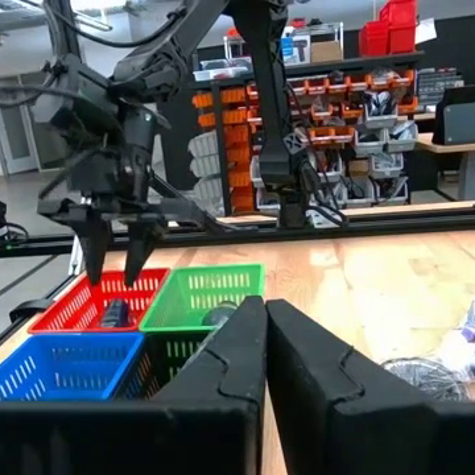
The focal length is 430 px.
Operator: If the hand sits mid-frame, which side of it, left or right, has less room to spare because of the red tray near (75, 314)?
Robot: left
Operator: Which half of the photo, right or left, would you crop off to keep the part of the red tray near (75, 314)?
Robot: right
